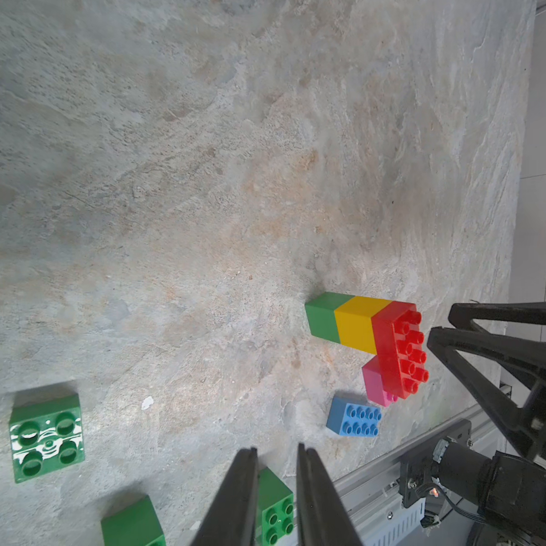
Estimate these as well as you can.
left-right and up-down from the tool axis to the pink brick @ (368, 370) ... Right: 8.0 centimetres and down: 9.4 centimetres.
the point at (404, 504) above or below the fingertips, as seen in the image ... Below.
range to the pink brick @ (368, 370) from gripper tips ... 19.1 centimetres.
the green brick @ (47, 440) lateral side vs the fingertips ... Left.
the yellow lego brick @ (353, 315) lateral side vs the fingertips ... Right.
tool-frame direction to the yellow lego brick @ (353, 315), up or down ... Down.
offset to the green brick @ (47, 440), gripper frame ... Left: 12.7 centimetres, down: 5.8 centimetres and forward: 5.2 centimetres.
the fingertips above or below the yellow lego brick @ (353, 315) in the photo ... Below.
